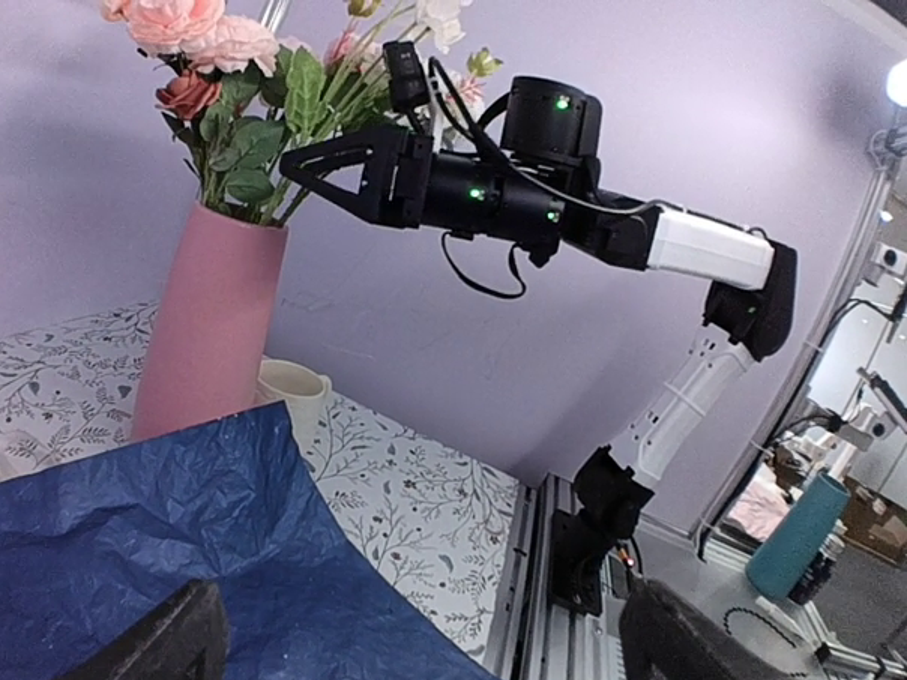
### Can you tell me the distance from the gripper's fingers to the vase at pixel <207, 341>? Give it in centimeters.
~36.4 cm

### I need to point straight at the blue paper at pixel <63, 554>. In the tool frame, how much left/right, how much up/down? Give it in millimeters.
Left: 276 mm, then down: 185 mm

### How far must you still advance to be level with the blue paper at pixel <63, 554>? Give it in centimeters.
~14.7 cm

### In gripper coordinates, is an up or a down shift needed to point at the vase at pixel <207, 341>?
Down

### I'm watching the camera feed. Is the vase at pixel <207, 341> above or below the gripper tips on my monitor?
Above

